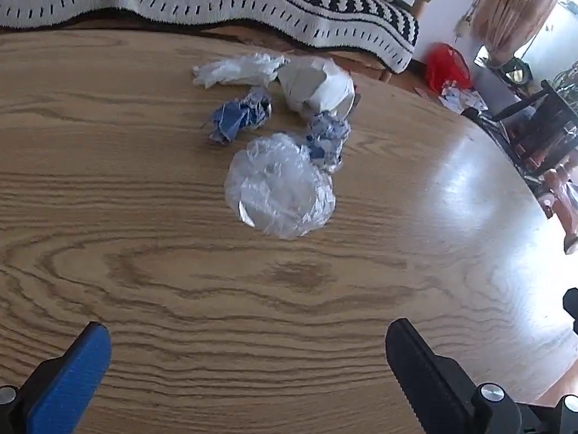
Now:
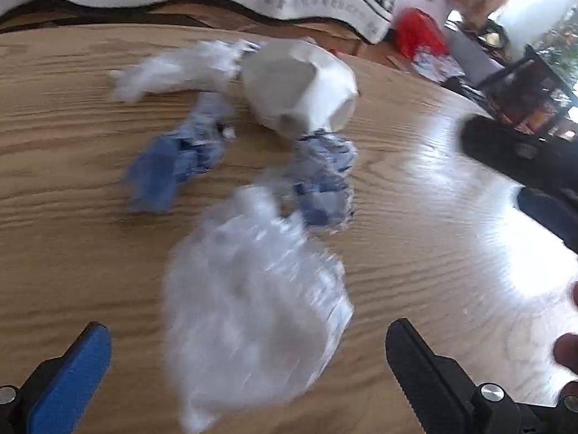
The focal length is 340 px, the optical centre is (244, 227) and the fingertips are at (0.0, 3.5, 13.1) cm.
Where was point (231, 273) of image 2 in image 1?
[264, 163]
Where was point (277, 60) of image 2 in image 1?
[303, 69]
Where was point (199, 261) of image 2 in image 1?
[249, 156]
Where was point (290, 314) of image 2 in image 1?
[296, 183]
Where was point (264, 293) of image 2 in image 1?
[282, 171]
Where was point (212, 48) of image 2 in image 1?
[262, 59]
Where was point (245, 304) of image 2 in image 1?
[272, 175]
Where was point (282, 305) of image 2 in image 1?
[291, 178]
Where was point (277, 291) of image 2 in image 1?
[289, 171]
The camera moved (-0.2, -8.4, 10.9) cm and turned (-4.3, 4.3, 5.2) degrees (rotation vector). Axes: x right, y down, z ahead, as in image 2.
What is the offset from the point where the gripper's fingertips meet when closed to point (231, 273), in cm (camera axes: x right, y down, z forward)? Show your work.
In image 1: (264, 163)
Lens distortion: small
With the camera's turn undone = (264, 163) rotated by (4.3, -4.3, -5.2) degrees = (231, 136)
Disparity in y = 136 − 273 = -137 px
Pixels from centre = 136 − 227 = -91 px
Depth = (focal length × move down − pixels from centre × move ahead) ÷ disparity = (340 × (-8.4) − (-91) × 10.9) ÷ (-137) = (-2856 − (-991.9)) ÷ (-137) = -1864.1 ÷ (-137) = 13.6 cm
Right of the camera = (x − centre x) × depth ÷ focal length = (231 − 244) × 13.6 ÷ 340 = -0.5 cm
Down from the camera = (y − centre y) × depth ÷ focal length = (273 − 227) × 13.6 ÷ 340 = 1.8 cm
From the fingertips = (right, down, depth) − fingertips = (-0.5, 1.8, 13.6) − (0.0, 3.5, 13.1) = (-0.5, -1.7, 0.5) cm
Between the fingers? maybe
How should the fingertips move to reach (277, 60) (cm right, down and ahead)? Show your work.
In image 1: (303, 69)
Lens distortion: too large to triangulate
Depth ≈ 20.5 cm
Right of the camera ≈ 2.2 cm
Down from the camera ≈ -11.1 cm
From the fingertips = (right, down, depth) − fingertips = (2.2, -11.1, 20.5) − (0.0, 3.5, 13.1) = (2.2, -14.6, 7.4) cm
Between the fingers? no
